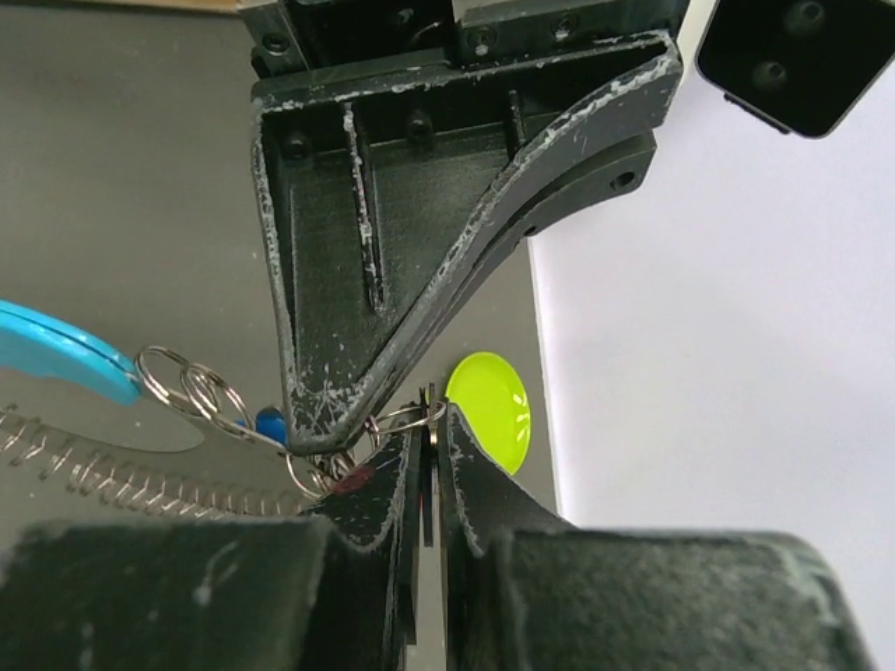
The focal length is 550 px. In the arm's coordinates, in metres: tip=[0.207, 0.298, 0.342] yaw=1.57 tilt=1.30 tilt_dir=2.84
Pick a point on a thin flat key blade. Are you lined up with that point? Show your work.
Thin flat key blade: pixel (430, 438)
Going straight down, the gripper lands at: (79, 466)
Offset right in the image ≈ -0.021 m (measured parallel to the ground, though from here the point appears right of the landing spot)
Offset up in the image ≈ -0.010 m (measured parallel to the ground, though from here the point appears above the landing spot)
Image right, in the arm's axes = (cos(yaw), sin(yaw)) = (cos(1.57), sin(1.57)) = (0.001, 1.000)
Image up, in the arm's axes = (-sin(yaw), cos(yaw)) = (-1.000, 0.001)
Move = offset right × image right + offset up × image up = -0.021 × (0.001, 1.000) + (-0.010) × (-1.000, 0.001) = (0.010, -0.021) m
Goal = tip + move = (0.207, 0.298) + (0.010, -0.021) = (0.217, 0.277) m
Length of the move = √(0.010² + (-0.021)²) = 0.023 m
Lined up (within 0.02 m)? 0.023 ≥ 0.02, so no
